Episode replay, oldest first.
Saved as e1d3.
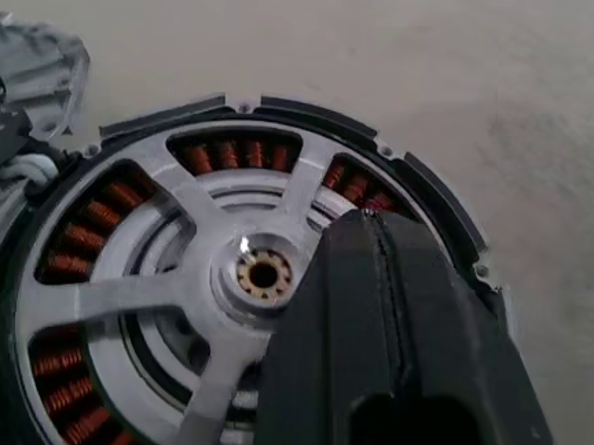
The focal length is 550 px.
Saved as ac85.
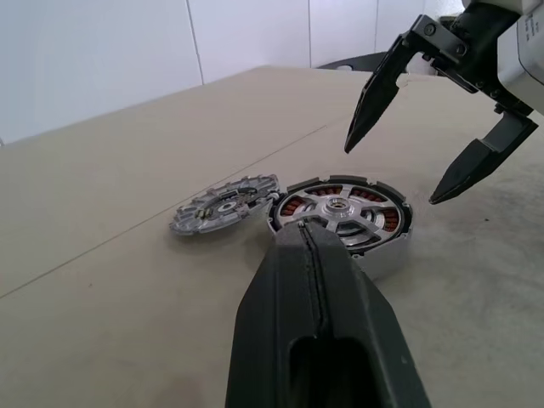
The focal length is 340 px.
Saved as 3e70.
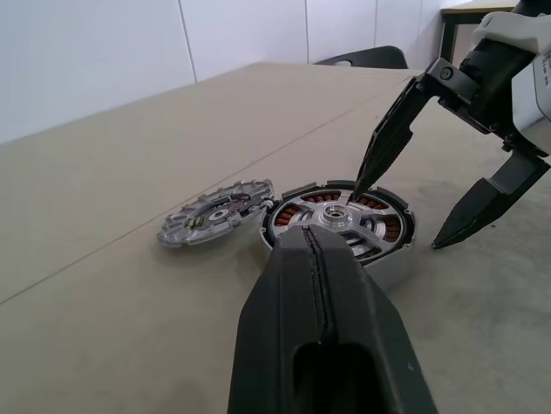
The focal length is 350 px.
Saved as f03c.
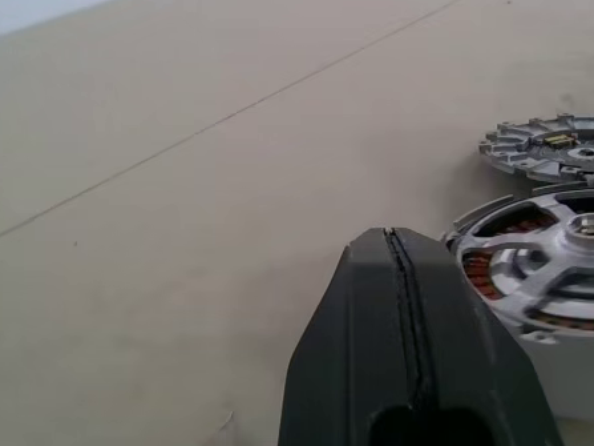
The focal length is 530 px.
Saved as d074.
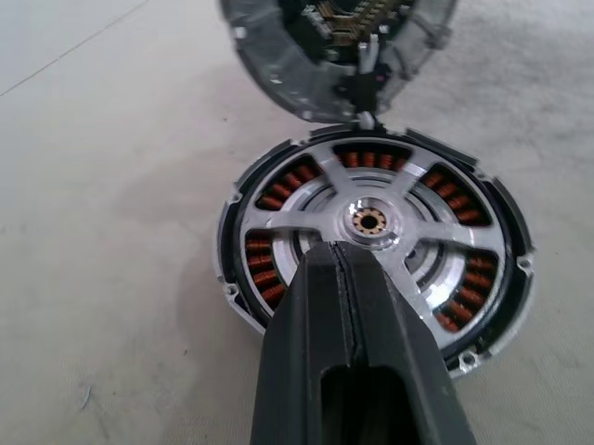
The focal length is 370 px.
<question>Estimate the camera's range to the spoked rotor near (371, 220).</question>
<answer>0.111 meters</answer>
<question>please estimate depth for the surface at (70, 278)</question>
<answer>0.137 meters</answer>
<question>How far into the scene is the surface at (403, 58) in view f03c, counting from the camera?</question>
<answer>0.354 meters</answer>
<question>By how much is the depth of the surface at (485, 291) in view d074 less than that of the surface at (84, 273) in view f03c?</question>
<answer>0.132 meters</answer>
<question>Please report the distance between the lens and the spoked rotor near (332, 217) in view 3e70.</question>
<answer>0.211 meters</answer>
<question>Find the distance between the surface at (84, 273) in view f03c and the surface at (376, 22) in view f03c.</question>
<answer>0.304 meters</answer>
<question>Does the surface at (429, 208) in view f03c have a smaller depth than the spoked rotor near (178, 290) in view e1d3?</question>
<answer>no</answer>
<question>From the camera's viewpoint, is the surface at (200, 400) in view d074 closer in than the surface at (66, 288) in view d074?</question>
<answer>yes</answer>
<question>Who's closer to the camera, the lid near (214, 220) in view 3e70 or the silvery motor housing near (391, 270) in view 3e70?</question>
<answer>the silvery motor housing</answer>
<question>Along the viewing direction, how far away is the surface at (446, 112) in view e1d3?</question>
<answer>0.176 meters</answer>
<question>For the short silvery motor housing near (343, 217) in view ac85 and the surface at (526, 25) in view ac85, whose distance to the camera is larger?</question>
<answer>the short silvery motor housing near (343, 217) in view ac85</answer>
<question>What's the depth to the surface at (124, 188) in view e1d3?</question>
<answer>0.113 meters</answer>
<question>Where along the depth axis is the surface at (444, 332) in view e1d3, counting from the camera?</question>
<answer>0.062 meters</answer>
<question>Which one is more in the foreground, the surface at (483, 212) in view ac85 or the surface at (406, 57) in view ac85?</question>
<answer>the surface at (406, 57) in view ac85</answer>
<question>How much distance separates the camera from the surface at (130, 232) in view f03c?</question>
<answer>0.249 meters</answer>
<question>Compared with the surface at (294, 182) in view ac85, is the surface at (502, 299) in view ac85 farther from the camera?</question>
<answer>no</answer>
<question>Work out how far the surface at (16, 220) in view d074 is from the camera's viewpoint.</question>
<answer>0.154 meters</answer>
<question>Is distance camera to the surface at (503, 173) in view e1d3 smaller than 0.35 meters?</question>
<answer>yes</answer>
